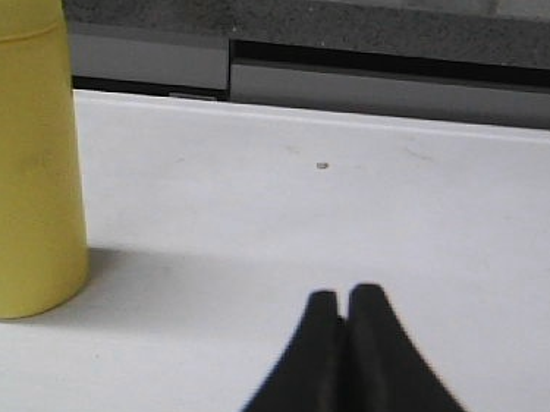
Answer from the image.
Seen from the camera, the point at x=129, y=364 lies at a depth of 0.346 m.
The z-distance from the camera to the point at x=409, y=82 is 0.577 m.
A string stretched from the point at x=324, y=203 to the point at x=297, y=156 would measure 0.063 m.
The point at x=106, y=140 and the point at x=536, y=50 are 0.328 m apart.
Between the point at x=297, y=156 and the point at x=368, y=408, the nearer to the camera turns out to be the point at x=368, y=408.
The z-distance from the camera to the point at x=536, y=50 is 0.535 m.
